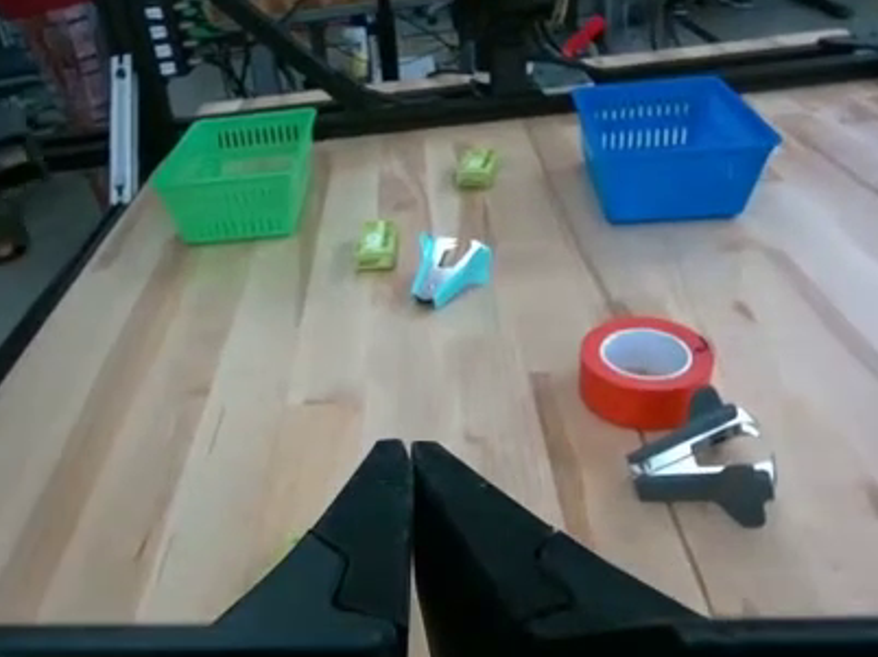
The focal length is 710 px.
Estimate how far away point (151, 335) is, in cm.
46.2
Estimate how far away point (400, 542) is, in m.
0.072
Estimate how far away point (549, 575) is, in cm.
6.5
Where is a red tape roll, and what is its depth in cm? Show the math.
Location: (647, 359)
Edges: (582, 373), (710, 373)
Apparent size = 710 − 582 = 128 px
Physical size ≈ 5.7 cm
Depth = focal length × physical size / apparent size = 710 × 5.7 / 128 = 31.6 cm
